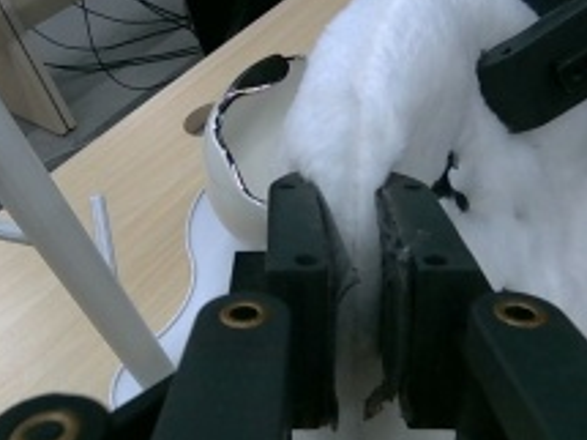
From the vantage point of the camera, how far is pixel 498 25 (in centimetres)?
16.0

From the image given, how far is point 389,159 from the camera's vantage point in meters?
0.113

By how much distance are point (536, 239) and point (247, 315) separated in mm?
111

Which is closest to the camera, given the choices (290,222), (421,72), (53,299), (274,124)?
(290,222)

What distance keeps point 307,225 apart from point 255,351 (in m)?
0.029

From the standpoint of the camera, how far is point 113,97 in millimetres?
1758

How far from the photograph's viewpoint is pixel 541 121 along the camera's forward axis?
0.503 ft

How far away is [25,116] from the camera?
176.8 centimetres

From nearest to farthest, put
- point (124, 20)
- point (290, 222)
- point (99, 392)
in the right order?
point (290, 222)
point (99, 392)
point (124, 20)

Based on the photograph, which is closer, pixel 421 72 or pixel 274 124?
pixel 421 72

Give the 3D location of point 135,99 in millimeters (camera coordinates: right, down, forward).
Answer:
(-456, -348, 1693)

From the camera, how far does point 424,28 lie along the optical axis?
0.136m

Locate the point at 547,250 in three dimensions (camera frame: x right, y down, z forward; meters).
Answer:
(0.068, 0.008, 0.158)

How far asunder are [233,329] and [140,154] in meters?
0.443

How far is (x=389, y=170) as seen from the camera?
0.114 metres

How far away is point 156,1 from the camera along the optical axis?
1875mm

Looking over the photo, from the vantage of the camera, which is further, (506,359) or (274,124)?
(274,124)

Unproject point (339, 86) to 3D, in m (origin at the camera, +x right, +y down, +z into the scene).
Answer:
(0.010, -0.028, 0.121)

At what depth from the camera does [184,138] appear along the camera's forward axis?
495 millimetres

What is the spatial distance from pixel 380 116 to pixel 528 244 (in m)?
0.068

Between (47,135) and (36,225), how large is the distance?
162.7cm

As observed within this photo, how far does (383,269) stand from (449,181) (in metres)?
0.073
